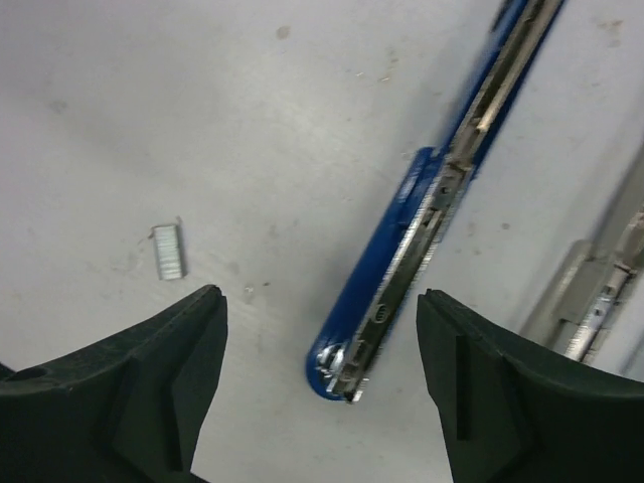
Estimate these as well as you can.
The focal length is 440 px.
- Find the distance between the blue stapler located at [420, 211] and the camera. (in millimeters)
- approximately 219 millimeters
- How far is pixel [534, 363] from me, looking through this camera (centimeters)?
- approximately 8.0 centimeters
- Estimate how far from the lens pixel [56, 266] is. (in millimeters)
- approximately 241 millimeters
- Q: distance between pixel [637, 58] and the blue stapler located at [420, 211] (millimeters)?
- approximately 165 millimeters
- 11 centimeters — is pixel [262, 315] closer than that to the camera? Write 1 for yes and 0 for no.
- 0
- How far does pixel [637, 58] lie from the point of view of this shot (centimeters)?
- approximately 24.8 centimeters
